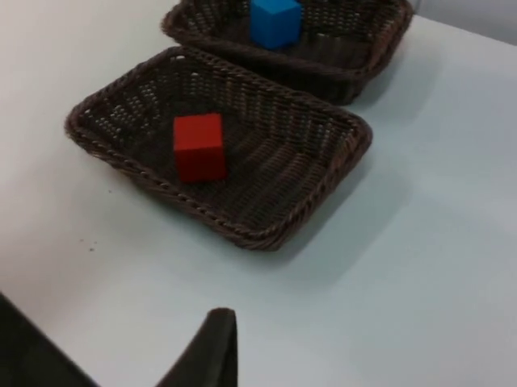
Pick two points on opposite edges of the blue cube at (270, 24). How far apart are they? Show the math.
True span ≈ 6.8 cm
Endpoints: (250, 24), (300, 24)
Span in the image = 300 − 250 = 50 px
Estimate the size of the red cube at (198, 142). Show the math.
True span ≈ 6.8 cm
Endpoints: (196, 115), (201, 180)
Span in the image = √((201 − 196)² + (180 − 115)²) = 65 px
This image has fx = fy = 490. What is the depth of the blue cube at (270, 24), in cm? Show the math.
Distance = focal length × true span / span in the image = 490 × 6.8 / 50 = 66.6 cm
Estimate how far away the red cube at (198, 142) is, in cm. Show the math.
Distance = focal length × true span / span in the image = 490 × 6.8 / 65 = 51.3 cm
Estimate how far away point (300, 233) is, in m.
0.488
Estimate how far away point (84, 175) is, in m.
0.554
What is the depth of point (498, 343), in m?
0.405
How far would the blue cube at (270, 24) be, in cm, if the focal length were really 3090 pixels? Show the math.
Distance = focal length × true span / span in the image = 3090 × 6.8 / 50 = 420.2 cm
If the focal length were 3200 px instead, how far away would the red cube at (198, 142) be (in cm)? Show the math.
Distance = focal length × true span / span in the image = 3200 × 6.8 / 65 = 334.8 cm
